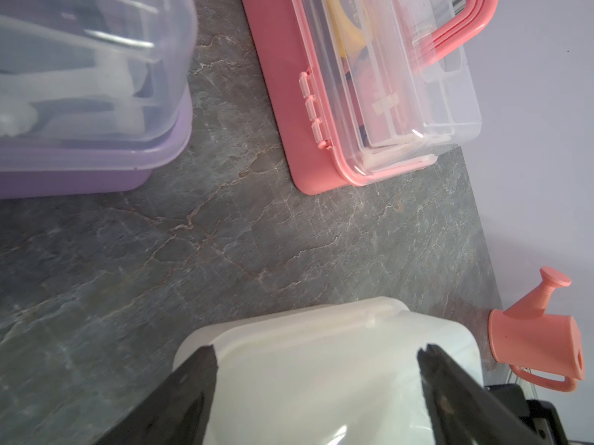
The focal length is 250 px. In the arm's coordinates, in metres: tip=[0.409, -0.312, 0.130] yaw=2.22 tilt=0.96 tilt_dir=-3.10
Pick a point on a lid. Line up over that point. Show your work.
Lid: pixel (388, 88)
Going straight down, the gripper lands at: (215, 330)
Offset right in the image ≈ 0.061 m
Offset up in the image ≈ 0.147 m
Image right, in the arm's axes = (cos(yaw), sin(yaw)) = (cos(2.22), sin(2.22)) = (-0.605, 0.797)
Image up, in the arm's axes = (-sin(yaw), cos(yaw)) = (-0.797, -0.605)
Move = offset right · image right + offset up · image up = 0.061 · (-0.605, 0.797) + 0.147 · (-0.797, -0.605) = (-0.154, -0.040) m
Goal = tip + move = (0.409, -0.312) + (-0.154, -0.040) = (0.255, -0.352) m
Distance to move = √((-0.154)² + (-0.040)²) = 0.159 m
Lined up before the move (within 0.02 m)? 0.159 ≥ 0.02, so no
